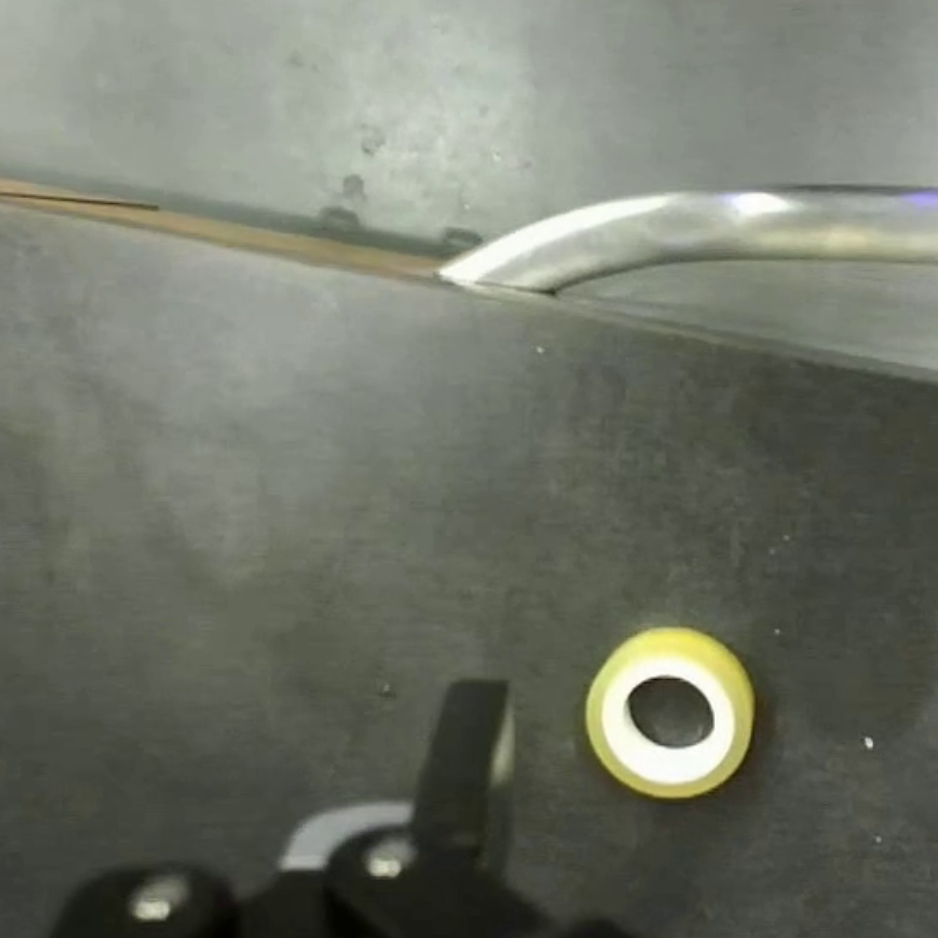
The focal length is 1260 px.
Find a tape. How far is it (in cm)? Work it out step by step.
Location: (660, 768)
Edges: (670, 627), (670, 797)
Span in the image = 797 - 627 = 170 px
True span ≈ 4.7 cm
Depth = focal length × true span / span in the image = 1260 × 4.7 / 170 = 34.8 cm
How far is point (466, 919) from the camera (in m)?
0.103
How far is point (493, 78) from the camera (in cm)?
116.4
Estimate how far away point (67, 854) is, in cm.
40.4
